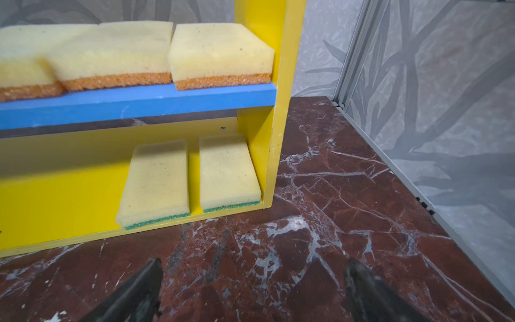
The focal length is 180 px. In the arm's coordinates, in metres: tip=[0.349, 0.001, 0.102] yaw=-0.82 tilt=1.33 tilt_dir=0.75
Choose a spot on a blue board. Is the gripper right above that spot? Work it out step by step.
Blue board: pixel (86, 106)
Going straight down, the gripper lands at: (247, 314)
Gap right in the picture ≈ -0.104 m
Gap up in the picture ≈ 0.071 m
Picture right, in the arm's axes = (cos(yaw), sin(yaw)) = (cos(-0.82), sin(-0.82)) = (0.682, -0.731)
Picture up, in the arm's axes = (-sin(yaw), cos(yaw)) = (0.731, 0.682)
Move = gap right × picture right + gap up × picture up = -0.104 × (0.682, -0.731) + 0.071 × (0.731, 0.682) = (-0.019, 0.124) m
Target = tip + move = (0.349, 0.001) + (-0.019, 0.124) = (0.330, 0.125) m
Distance to move = √((-0.019)² + 0.124²) = 0.125 m
Lined up (within 0.02 m)? 0.125 ≥ 0.02, so no
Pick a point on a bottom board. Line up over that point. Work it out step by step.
Bottom board: pixel (63, 173)
Going straight down, the gripper lands at: (247, 314)
Gap right in the picture ≈ -0.254 m
Gap up in the picture ≈ 0.141 m
Picture right, in the arm's axes = (cos(yaw), sin(yaw)) = (cos(-0.82), sin(-0.82)) = (0.682, -0.731)
Picture up, in the arm's axes = (-sin(yaw), cos(yaw)) = (0.731, 0.682)
Move = gap right × picture right + gap up × picture up = -0.254 × (0.682, -0.731) + 0.141 × (0.731, 0.682) = (-0.070, 0.282) m
Target = tip + move = (0.349, 0.001) + (-0.070, 0.282) = (0.279, 0.283) m
Distance to move = √((-0.070)² + 0.282²) = 0.291 m
Already lined up (within 0.02 m)? 0.291 ≥ 0.02, so no
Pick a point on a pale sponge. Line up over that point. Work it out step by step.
Pale sponge: pixel (154, 197)
Going straight down, the gripper lands at: (247, 314)
Gap right in the picture ≈ -0.104 m
Gap up in the picture ≈ 0.090 m
Picture right, in the arm's axes = (cos(yaw), sin(yaw)) = (cos(-0.82), sin(-0.82)) = (0.682, -0.731)
Picture up, in the arm's axes = (-sin(yaw), cos(yaw)) = (0.731, 0.682)
Move = gap right × picture right + gap up × picture up = -0.104 × (0.682, -0.731) + 0.090 × (0.731, 0.682) = (-0.005, 0.137) m
Target = tip + move = (0.349, 0.001) + (-0.005, 0.137) = (0.344, 0.138) m
Distance to move = √((-0.005)² + 0.137²) = 0.137 m
Already lined up (within 0.02 m)? 0.137 ≥ 0.02, so no
